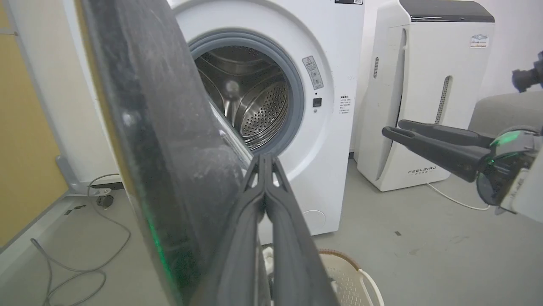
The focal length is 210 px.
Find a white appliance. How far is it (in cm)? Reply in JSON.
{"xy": [424, 106], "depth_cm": 74.6}
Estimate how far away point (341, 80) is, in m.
0.496
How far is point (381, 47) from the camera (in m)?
0.772
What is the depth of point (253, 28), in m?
0.435
